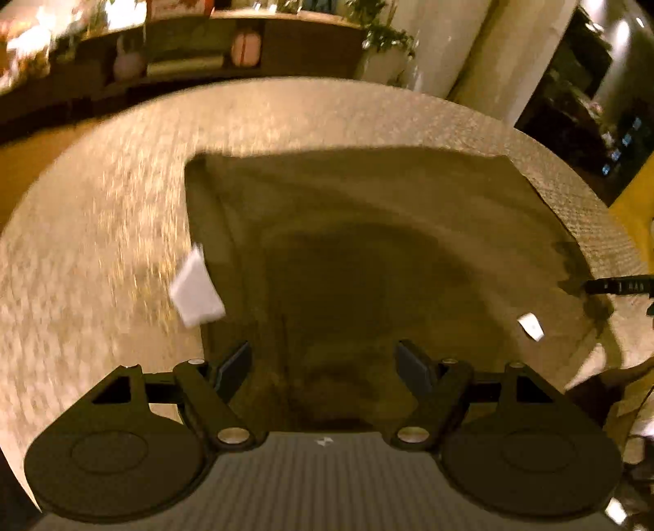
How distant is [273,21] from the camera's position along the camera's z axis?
107.5cm

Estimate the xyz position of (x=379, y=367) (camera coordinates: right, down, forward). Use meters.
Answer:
(0.045, 0.076, 0.238)

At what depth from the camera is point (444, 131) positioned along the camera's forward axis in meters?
0.545

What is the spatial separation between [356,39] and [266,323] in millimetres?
1595

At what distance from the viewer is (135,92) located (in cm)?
126.3

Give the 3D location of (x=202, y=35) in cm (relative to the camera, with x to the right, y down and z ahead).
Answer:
(-66.8, -129.7, 121.2)

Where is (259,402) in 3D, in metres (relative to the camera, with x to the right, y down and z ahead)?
(-0.047, 0.094, 0.206)

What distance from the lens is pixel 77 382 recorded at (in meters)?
0.174

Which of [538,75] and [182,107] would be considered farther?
[538,75]

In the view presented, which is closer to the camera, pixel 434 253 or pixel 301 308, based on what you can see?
pixel 301 308

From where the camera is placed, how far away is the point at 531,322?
12.04 inches

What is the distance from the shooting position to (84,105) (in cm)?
110.5

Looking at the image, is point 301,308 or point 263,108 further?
point 263,108

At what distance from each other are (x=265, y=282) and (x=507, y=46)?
6.464 ft

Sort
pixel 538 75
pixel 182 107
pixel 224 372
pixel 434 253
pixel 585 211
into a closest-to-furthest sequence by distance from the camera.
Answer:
1. pixel 224 372
2. pixel 434 253
3. pixel 182 107
4. pixel 585 211
5. pixel 538 75

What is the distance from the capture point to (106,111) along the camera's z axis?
1190 millimetres

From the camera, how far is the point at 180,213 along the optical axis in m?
0.284

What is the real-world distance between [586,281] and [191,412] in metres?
0.566

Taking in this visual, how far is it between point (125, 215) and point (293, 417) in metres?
0.255

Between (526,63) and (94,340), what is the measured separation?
6.685 ft

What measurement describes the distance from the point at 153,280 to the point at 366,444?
0.241 meters

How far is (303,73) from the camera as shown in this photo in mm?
1357

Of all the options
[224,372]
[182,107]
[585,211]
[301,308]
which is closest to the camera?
[224,372]
